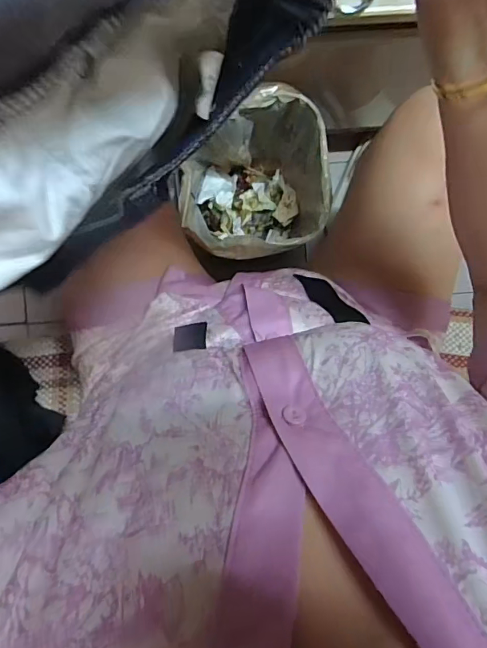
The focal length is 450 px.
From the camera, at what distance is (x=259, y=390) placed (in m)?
0.299

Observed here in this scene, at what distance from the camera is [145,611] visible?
0.695 feet

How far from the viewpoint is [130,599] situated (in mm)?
216

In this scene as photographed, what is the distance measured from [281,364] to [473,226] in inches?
6.42

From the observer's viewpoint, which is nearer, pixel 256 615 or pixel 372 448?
pixel 256 615

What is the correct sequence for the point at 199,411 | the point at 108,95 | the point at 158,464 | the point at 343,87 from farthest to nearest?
the point at 343,87
the point at 199,411
the point at 158,464
the point at 108,95

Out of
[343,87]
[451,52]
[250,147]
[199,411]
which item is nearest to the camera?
[451,52]

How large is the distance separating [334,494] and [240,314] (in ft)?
0.669

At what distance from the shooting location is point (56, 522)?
0.252m

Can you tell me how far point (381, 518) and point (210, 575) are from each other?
91mm

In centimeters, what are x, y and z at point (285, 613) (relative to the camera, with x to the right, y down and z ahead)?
(1.9, 13.3, 20.6)

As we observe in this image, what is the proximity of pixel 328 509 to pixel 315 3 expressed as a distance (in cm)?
24.0

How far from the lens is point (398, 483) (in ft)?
0.796

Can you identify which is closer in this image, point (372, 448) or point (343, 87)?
point (372, 448)

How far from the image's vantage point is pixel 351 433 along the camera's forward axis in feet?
0.879

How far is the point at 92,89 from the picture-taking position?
0.182 metres

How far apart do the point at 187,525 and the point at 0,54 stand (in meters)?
0.224

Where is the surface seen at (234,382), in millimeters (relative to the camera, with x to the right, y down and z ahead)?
(-7, 41, 318)

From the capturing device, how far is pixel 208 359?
34.1 centimetres

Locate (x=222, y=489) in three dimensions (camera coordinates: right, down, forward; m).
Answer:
(-0.012, 0.095, 0.257)

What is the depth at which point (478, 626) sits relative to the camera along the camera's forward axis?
19.2cm

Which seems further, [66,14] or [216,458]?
[216,458]

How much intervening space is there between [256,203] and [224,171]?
9.4 centimetres
